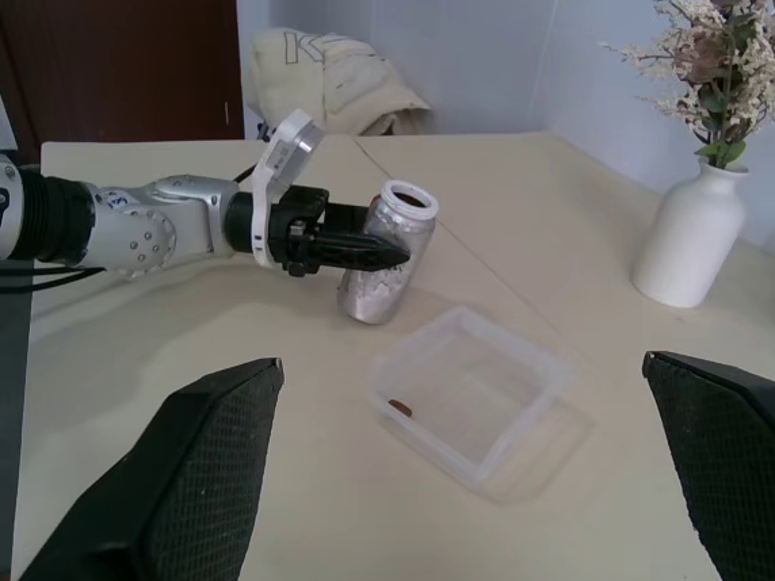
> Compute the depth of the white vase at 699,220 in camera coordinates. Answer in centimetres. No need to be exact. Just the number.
52
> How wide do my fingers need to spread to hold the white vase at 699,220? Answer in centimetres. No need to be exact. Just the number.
8
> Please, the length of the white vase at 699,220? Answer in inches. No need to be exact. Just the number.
5
